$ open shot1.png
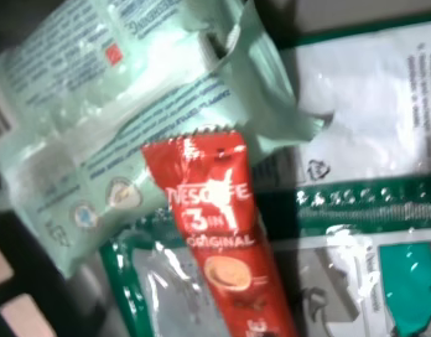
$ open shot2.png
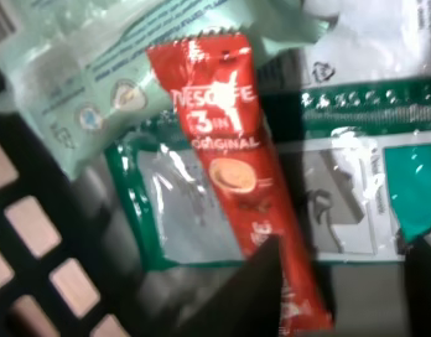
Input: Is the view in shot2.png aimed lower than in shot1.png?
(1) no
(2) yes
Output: (2)
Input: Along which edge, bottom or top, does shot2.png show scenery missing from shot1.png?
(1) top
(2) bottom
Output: (2)
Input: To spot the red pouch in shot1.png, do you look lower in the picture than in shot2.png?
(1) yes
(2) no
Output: (1)
